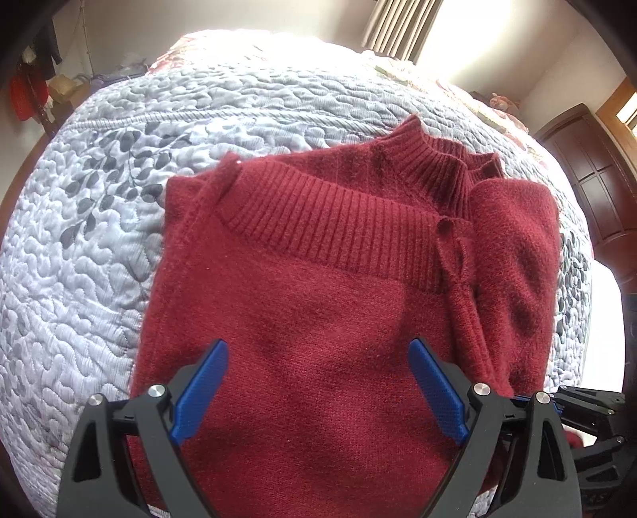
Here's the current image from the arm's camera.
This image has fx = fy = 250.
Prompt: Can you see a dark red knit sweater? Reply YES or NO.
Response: YES

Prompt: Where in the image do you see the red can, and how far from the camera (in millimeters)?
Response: The camera can't see the red can from here.

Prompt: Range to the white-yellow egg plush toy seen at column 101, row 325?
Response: I can't tell, because I don't see any white-yellow egg plush toy.

